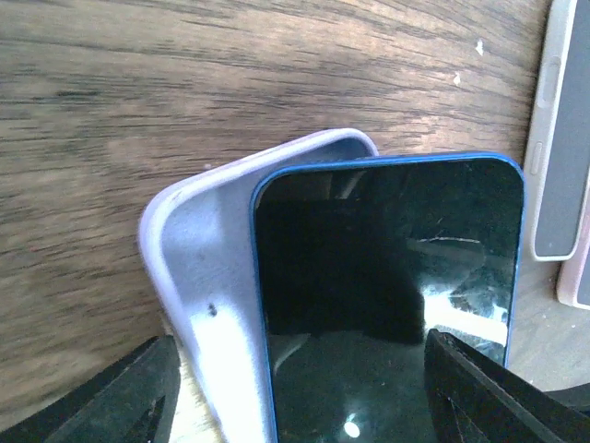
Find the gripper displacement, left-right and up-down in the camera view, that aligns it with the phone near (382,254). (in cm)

2.1 right; 2.5 up

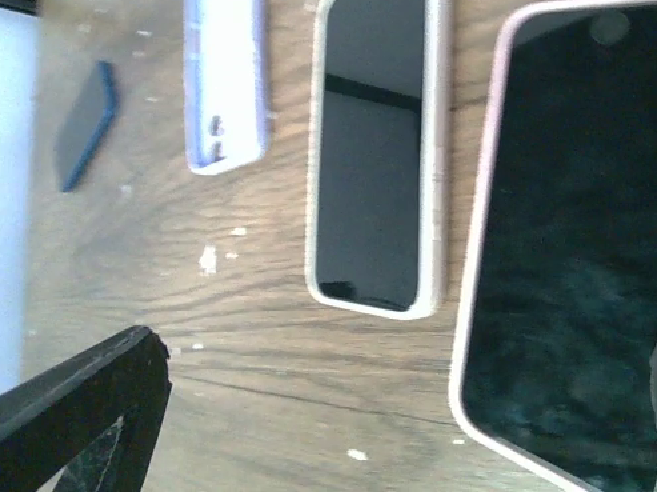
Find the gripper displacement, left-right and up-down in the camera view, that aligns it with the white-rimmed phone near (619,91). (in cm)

6.3 right; 2.7 up

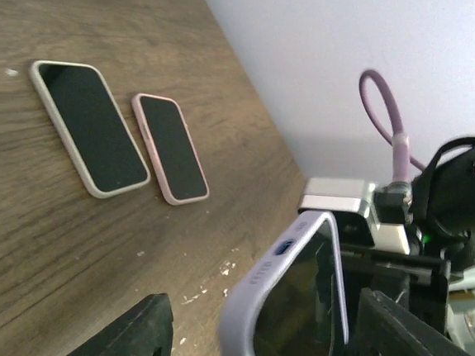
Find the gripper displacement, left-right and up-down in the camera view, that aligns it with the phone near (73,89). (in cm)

20.1 left; 2.9 up

